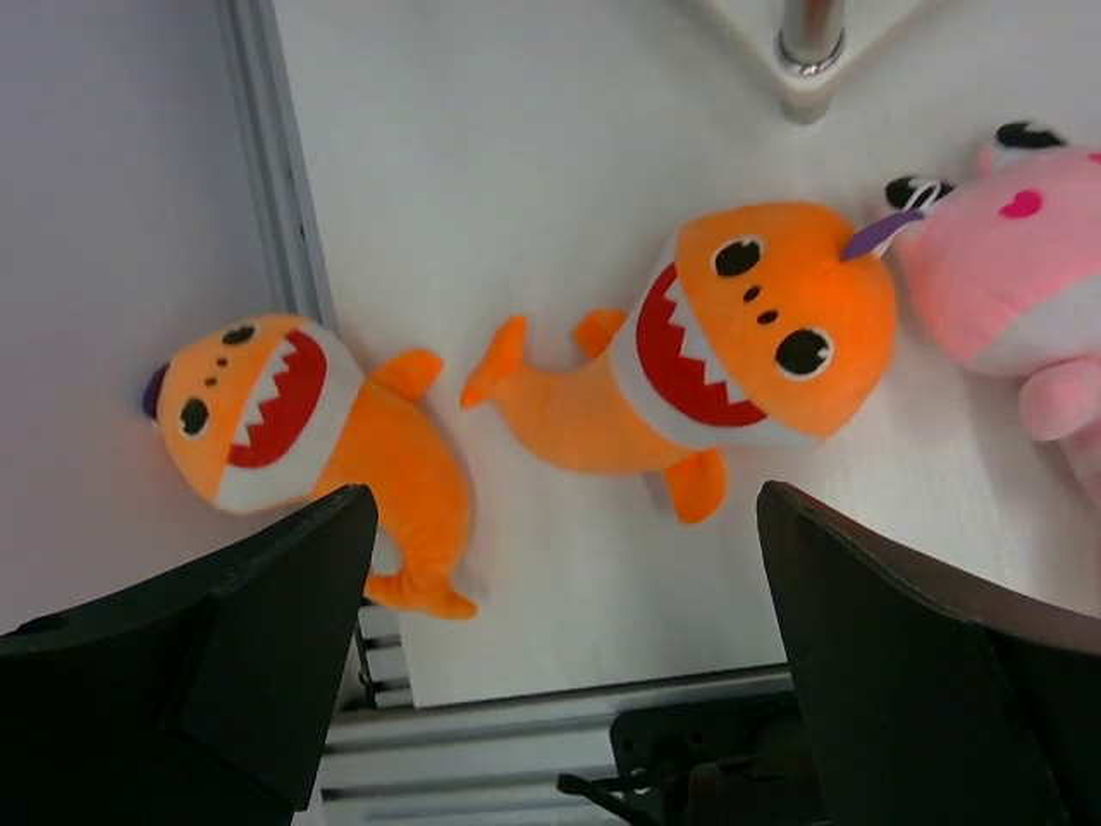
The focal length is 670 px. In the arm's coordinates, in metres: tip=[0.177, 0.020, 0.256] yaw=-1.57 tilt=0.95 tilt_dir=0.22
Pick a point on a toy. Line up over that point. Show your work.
Toy: pixel (754, 343)
Where the gripper would land: (685, 468)
Offset right in the image ≈ 0.036 m
Offset up in the image ≈ 0.054 m
Image right, in the arm's axes = (cos(yaw), sin(yaw)) = (cos(-1.57), sin(-1.57)) = (0.001, -1.000)
Image up, in the arm's axes = (-sin(yaw), cos(yaw)) = (1.000, 0.001)
Move = offset right × image right + offset up × image up = 0.036 × (0.001, -1.000) + 0.054 × (1.000, 0.001) = (0.054, -0.036) m
Goal = tip + move = (0.177, 0.020) + (0.054, -0.036) = (0.231, -0.016) m
Length of the move = √(0.054² + (-0.036)²) = 0.065 m
Lined up already (within 0.02 m)? 0.065 ≥ 0.02, so no
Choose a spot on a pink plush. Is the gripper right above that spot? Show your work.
Pink plush: pixel (1000, 253)
Where the gripper would land: (685, 468)
Offset right in the image ≈ 0.132 m
Offset up in the image ≈ 0.087 m
Image right, in the arm's axes = (cos(yaw), sin(yaw)) = (cos(-1.57), sin(-1.57)) = (0.001, -1.000)
Image up, in the arm's axes = (-sin(yaw), cos(yaw)) = (1.000, 0.001)
Move = offset right × image right + offset up × image up = 0.132 × (0.001, -1.000) + 0.087 × (1.000, 0.001) = (0.087, -0.132) m
Goal = tip + move = (0.177, 0.020) + (0.087, -0.132) = (0.264, -0.112) m
Length of the move = √(0.087² + (-0.132)²) = 0.158 m
Lined up (within 0.02 m)? 0.158 ≥ 0.02, so no
